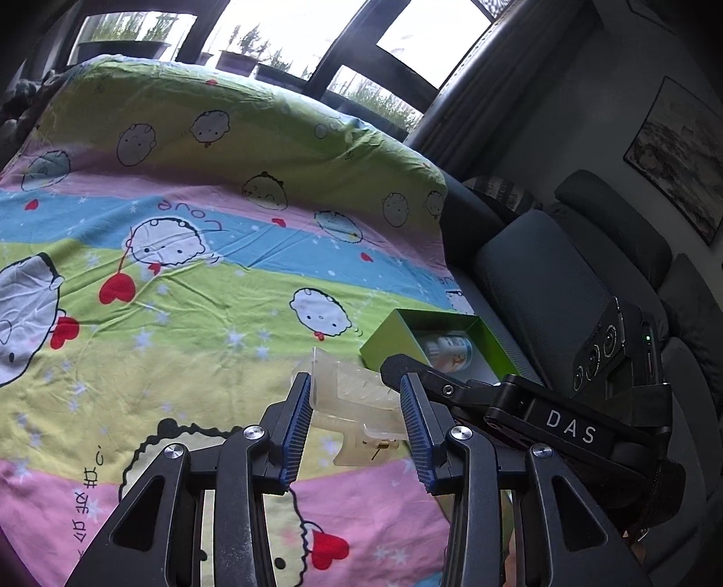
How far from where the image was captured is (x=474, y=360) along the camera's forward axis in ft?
1.32

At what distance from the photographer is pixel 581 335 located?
0.60m

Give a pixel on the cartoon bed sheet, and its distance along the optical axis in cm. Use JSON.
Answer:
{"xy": [190, 289], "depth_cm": 25.1}

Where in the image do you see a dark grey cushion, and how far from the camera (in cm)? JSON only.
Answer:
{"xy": [551, 307], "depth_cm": 66.3}

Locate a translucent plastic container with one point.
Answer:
(350, 398)

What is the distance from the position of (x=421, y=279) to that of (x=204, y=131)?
1.693 ft

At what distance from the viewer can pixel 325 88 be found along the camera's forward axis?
0.91 meters

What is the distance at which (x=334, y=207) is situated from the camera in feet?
1.83

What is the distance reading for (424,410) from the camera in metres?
0.09

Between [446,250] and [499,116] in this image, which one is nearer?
[446,250]

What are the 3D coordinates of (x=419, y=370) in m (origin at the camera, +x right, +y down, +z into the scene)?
(0.029, 0.029, 0.129)

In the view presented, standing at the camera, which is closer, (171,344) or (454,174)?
(171,344)

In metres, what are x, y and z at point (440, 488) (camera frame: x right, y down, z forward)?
(0.023, 0.050, 0.064)

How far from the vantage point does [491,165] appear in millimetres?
1228

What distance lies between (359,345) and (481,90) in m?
1.25

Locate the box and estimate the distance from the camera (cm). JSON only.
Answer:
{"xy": [393, 337], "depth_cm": 27.6}

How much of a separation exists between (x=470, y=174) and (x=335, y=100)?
755mm

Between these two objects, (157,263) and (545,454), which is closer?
(545,454)

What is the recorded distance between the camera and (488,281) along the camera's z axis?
0.79m

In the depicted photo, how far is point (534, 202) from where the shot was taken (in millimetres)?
919

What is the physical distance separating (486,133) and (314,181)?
3.430ft
